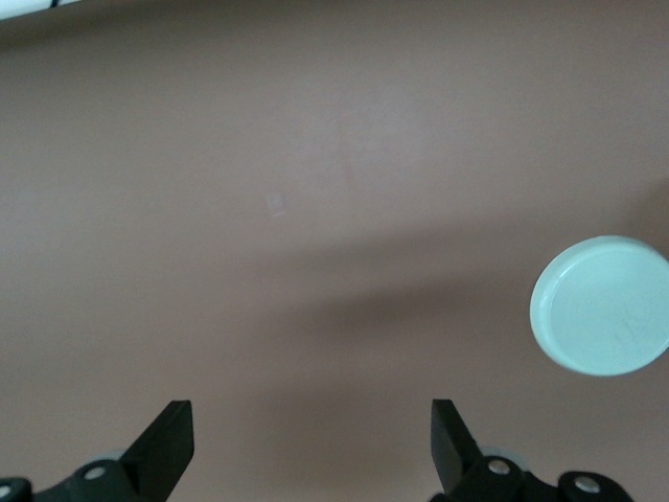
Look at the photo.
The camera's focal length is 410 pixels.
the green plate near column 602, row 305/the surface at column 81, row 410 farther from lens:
The surface at column 81, row 410.
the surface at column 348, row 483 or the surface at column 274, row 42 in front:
The surface at column 274, row 42.
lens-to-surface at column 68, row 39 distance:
49.5 cm.
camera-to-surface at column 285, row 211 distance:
51.5 cm.
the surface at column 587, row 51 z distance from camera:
45.2 cm.
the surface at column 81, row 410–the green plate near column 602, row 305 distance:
73.4 cm.
